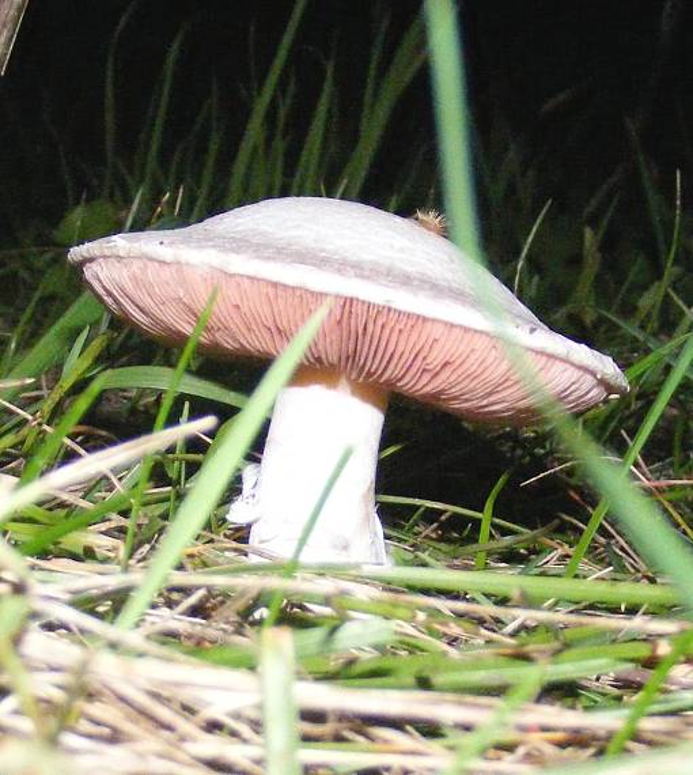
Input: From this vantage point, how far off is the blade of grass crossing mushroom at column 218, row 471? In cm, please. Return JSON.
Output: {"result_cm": 16.8}
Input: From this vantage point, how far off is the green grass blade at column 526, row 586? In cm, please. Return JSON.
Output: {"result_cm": 18.9}
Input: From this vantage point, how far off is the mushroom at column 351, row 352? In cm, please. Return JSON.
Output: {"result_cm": 22.6}
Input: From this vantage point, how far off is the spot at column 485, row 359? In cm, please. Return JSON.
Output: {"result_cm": 22.0}
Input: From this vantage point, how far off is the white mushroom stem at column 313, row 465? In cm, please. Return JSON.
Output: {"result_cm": 23.9}
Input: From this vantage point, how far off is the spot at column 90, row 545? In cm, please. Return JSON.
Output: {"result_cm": 21.4}
